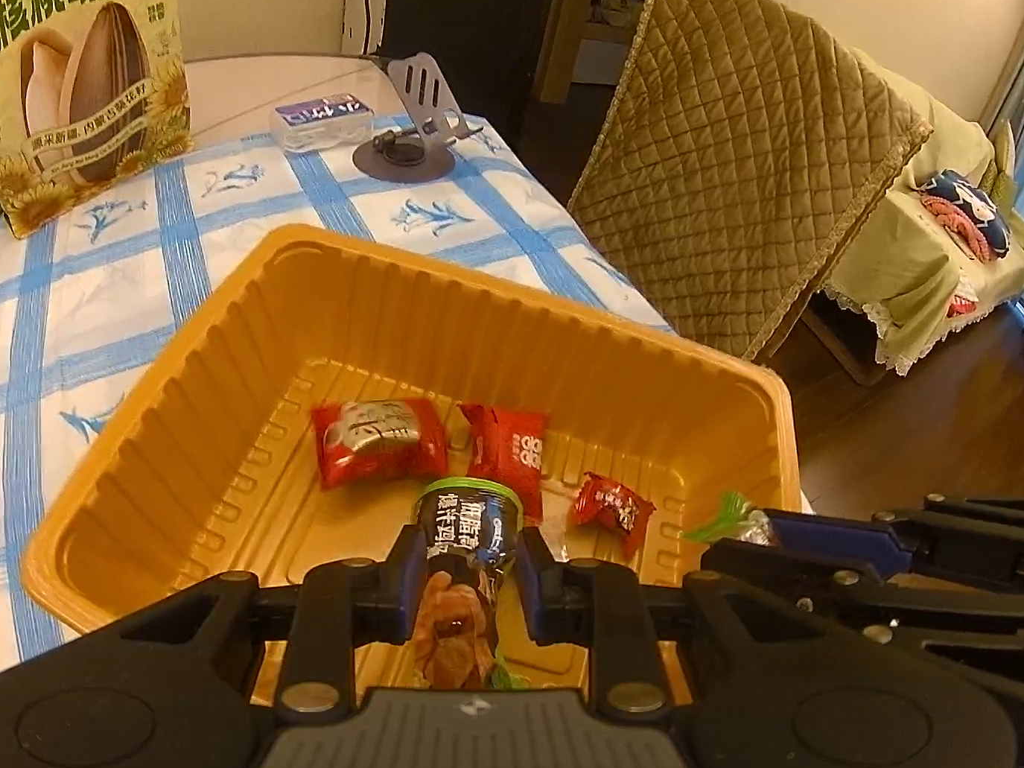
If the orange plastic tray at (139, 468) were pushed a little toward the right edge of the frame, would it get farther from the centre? No.
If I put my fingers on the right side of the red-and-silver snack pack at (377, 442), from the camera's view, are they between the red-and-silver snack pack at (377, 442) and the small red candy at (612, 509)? Yes.
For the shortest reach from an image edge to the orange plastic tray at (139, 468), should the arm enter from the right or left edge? Left.
